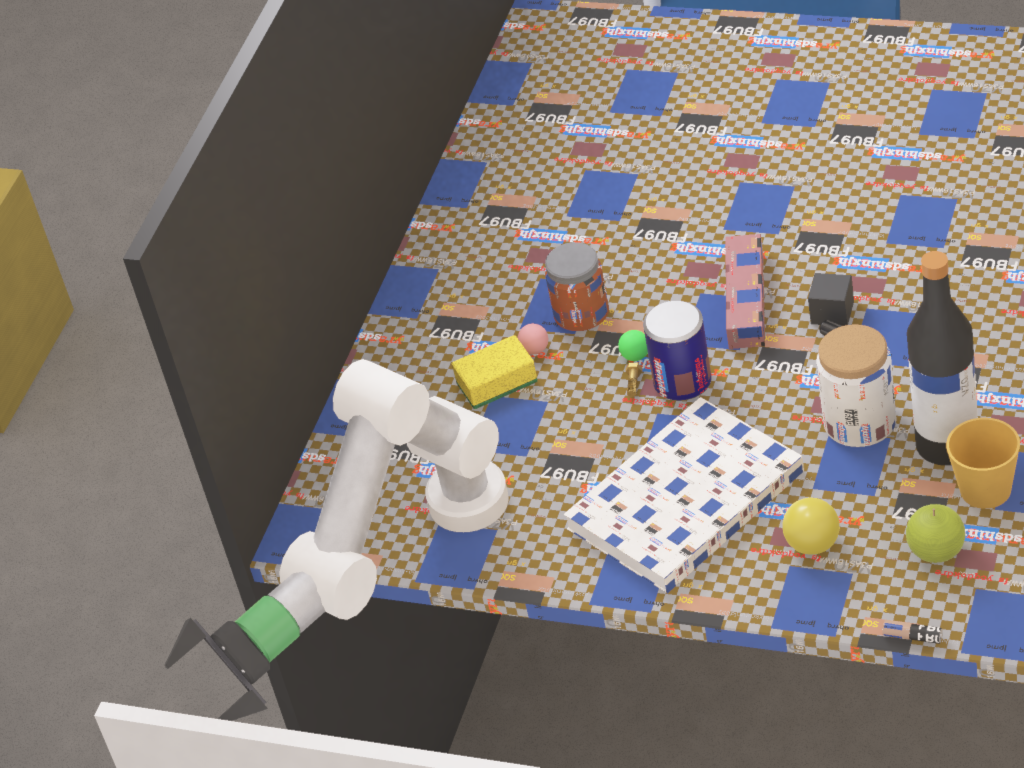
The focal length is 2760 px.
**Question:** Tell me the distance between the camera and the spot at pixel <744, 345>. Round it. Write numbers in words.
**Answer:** Three hundred fifty centimetres.

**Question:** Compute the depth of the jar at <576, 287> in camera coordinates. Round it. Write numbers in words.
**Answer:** Three hundred fifty-one centimetres.

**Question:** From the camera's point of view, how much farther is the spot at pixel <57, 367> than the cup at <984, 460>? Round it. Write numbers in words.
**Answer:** One hundred sixty-three centimetres.

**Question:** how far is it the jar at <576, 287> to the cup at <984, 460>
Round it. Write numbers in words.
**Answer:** Fifty-eight centimetres.

